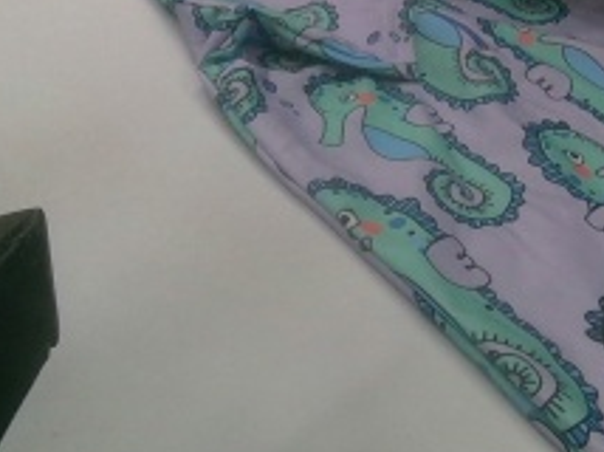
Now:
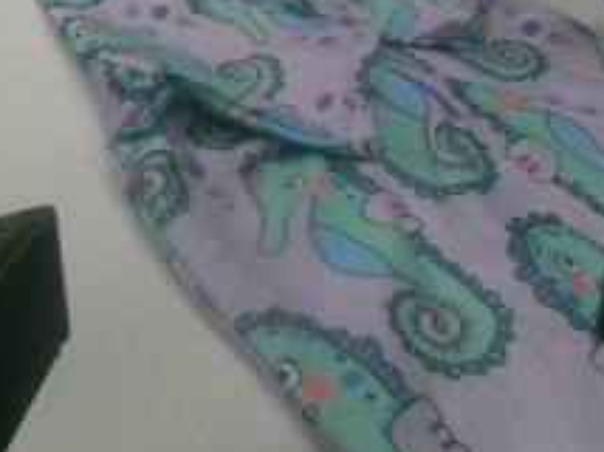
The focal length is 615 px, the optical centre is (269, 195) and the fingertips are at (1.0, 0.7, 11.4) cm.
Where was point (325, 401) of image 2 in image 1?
[377, 235]
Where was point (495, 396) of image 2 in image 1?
[507, 239]
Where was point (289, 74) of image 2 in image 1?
[342, 18]
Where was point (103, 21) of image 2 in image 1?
out of view
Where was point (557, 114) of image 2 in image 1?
[571, 46]
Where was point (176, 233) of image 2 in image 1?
[257, 127]
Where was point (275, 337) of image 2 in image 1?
[338, 196]
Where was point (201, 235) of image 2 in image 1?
[277, 130]
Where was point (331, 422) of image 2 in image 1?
[382, 247]
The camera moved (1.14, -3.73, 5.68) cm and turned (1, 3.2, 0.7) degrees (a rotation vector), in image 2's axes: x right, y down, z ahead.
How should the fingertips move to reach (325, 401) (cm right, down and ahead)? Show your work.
Match in image 1: (377, 235)
Lens distortion: small
With the camera's turn undone = (377, 235) rotated by (-1, -3.2, -0.7) degrees = (343, 244)
Shift in y = 244 - 401 = -157 px
Pixels from centre = 244 - 195 = 49 px
Depth = (focal length · move down - pixels from centre · move ahead) / shift = (615 · (-3.73) - 49 · 5.68) / (-157) = (-2293.95 - 278.32) / (-157) = -2572.27 / (-157) = 16.4 cm
Right of the camera = (x - centre x) · depth / focal length = (325 - 269) · 16.4 / 615 = 1.5 cm
Down from the camera = (y - centre y) · depth / focal length = (401 - 195) · 16.4 / 615 = 5.5 cm
Offset = (right, down, depth) - fingertips = (1.5, 5.5, 16.4) - (1.0, 0.7, 11.4) = (0.5, 4.8, 5.0) cm
Is that point where the fingertips would close? no
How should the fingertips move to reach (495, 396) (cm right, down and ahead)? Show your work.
Match in image 1: (507, 239)
Lens distortion: small
With the camera's turn undone = (507, 239) rotated by (-1, -3.2, -0.7) degrees = (469, 246)
Shift in y = 246 - 396 = -150 px
Pixels from centre = 246 - 195 = 51 px
Depth = (focal length · move down - pixels from centre · move ahead) / shift = (615 · (-3.73) - 51 · 5.68) / (-150) = (-2293.95 - 289.68) / (-150) = -2583.63 / (-150) = 17.2 cm
Right of the camera = (x - centre x) · depth / focal length = (495 - 269) · 17.2 / 615 = 6.3 cm
Down from the camera = (y - centre y) · depth / focal length = (396 - 195) · 17.2 / 615 = 5.6 cm
Offset = (right, down, depth) - fingertips = (6.3, 5.6, 17.2) - (1.0, 0.7, 11.4) = (5.3, 4.9, 5.8) cm
Is that point where the fingertips would close? no
